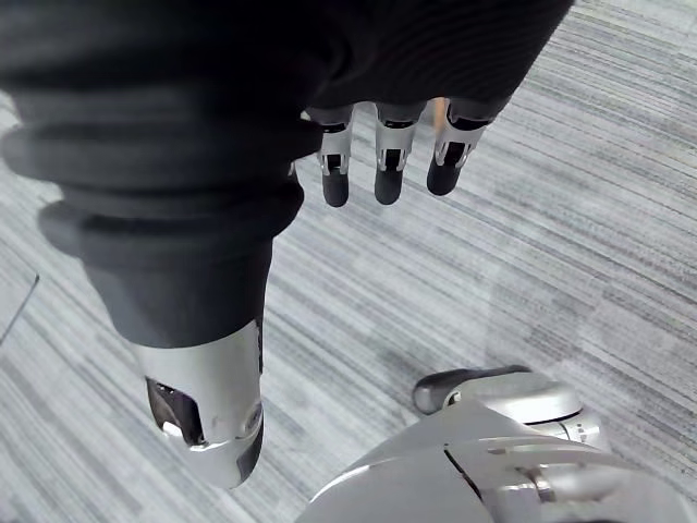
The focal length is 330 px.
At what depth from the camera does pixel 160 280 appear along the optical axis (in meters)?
0.055

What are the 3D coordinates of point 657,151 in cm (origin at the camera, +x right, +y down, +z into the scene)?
(53.5, -20.7, 54.7)

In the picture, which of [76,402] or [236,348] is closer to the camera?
[236,348]

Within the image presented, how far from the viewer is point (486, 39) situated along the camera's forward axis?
0.219 ft

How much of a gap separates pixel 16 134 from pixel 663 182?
2.525 feet

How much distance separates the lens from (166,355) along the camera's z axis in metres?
0.062

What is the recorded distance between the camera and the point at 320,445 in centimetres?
59.0

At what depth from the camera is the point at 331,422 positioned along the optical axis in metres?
0.590

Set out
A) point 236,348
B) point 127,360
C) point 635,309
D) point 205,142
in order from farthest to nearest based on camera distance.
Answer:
point 127,360, point 635,309, point 236,348, point 205,142

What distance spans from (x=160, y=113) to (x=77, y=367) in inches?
36.46

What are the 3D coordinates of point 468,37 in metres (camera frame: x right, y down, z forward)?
(0.026, -0.047, 0.065)

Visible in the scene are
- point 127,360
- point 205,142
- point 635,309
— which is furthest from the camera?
point 127,360

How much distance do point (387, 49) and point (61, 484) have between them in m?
0.999

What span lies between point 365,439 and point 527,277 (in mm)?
395

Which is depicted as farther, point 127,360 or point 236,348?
point 127,360

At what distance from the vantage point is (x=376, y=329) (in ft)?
1.957

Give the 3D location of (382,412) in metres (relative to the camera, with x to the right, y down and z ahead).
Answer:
(0.075, 0.241, 0.577)

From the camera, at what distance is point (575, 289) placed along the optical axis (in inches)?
21.15

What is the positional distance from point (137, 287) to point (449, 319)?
57.0 centimetres

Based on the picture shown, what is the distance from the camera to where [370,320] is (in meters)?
0.602

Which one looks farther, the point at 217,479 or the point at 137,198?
the point at 217,479

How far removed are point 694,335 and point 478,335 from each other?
0.313 m

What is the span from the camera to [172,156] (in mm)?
45
